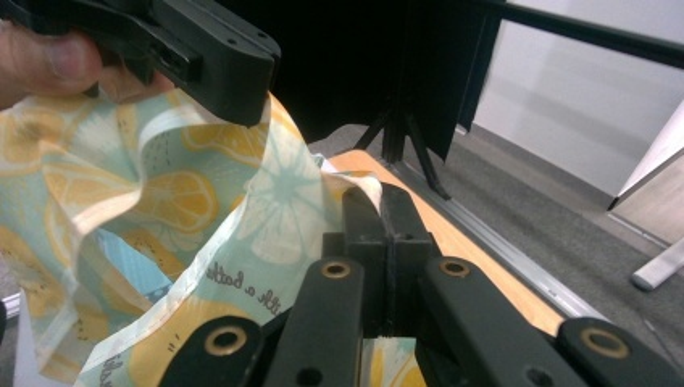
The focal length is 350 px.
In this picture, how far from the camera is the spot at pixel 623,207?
1.52 metres, roughly.
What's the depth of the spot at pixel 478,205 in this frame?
The spot at pixel 478,205 sits about 1.54 metres away.
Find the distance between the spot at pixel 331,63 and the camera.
I'd estimate 1.33 metres.
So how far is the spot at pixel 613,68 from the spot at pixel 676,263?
Just about 0.74 metres.
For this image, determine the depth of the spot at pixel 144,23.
Approximately 0.10 metres.
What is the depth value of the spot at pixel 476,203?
Maybe 1.55 metres.
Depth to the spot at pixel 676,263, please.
The spot at pixel 676,263 sits about 1.24 metres away.
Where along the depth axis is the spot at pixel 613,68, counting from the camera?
Its depth is about 1.31 metres.
